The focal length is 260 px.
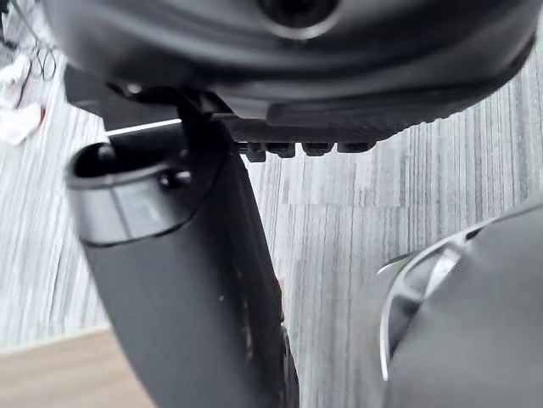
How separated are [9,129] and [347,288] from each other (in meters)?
1.388

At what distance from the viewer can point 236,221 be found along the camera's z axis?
0.184 ft

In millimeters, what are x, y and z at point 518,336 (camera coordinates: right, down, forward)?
(148, 78, 151)

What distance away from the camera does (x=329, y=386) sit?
1.682 ft

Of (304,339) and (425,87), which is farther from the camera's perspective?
(304,339)

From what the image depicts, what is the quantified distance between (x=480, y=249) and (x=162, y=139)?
0.800 ft

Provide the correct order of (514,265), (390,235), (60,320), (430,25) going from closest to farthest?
1. (430,25)
2. (514,265)
3. (390,235)
4. (60,320)

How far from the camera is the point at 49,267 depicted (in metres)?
0.866

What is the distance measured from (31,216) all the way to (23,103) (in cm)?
47.0

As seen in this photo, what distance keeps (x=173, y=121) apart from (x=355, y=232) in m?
0.506

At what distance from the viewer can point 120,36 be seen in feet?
0.126

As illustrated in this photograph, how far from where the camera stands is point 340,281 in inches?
20.45

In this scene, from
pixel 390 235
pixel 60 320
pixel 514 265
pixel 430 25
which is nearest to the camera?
pixel 430 25

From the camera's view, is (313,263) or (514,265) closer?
(514,265)

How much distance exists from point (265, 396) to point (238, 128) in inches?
2.74

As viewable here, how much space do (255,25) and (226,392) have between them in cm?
7.1

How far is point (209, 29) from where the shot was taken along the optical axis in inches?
1.56

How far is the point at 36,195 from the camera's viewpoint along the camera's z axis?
925mm

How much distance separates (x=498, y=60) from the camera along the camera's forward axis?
43 mm

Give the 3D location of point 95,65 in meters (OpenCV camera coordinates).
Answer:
(-0.031, -0.024, 0.043)

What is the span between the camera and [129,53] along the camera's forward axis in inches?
1.60

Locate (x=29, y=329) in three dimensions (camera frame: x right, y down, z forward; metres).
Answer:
(-0.873, 0.425, 0.870)

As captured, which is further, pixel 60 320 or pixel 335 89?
pixel 60 320
